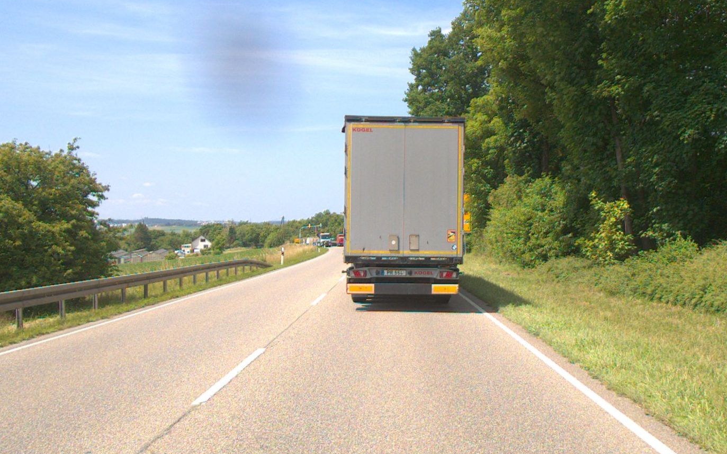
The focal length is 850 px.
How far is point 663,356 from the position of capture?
1125 cm

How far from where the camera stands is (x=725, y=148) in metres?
23.9

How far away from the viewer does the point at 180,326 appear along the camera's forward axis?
15.8 m

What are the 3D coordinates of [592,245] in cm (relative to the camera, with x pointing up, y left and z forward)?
(-64, -844, 3123)

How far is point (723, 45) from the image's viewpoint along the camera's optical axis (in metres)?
25.7

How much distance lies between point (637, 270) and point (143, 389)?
16570mm

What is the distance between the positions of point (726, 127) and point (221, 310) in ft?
48.6

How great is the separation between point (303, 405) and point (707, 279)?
1309 cm

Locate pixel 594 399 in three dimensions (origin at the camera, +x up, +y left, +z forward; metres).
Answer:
(-1.61, -2.25, 8.24)

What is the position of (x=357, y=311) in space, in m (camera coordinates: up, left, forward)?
(-1.69, 0.12, 17.82)

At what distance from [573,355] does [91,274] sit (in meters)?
15.3

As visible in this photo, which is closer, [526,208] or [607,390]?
[607,390]

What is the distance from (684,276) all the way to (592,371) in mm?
11004

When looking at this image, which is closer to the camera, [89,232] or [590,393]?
[590,393]

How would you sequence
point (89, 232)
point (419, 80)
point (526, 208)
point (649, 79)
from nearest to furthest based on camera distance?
point (89, 232) → point (649, 79) → point (526, 208) → point (419, 80)

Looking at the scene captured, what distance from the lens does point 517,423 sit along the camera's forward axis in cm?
719

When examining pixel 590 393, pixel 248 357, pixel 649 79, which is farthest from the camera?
pixel 649 79

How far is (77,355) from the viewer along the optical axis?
12.0 meters

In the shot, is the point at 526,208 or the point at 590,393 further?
the point at 526,208

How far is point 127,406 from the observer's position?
8.11m

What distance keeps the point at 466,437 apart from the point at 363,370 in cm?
365

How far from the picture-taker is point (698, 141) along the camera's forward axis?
2542cm

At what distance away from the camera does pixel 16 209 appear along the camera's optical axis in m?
19.7
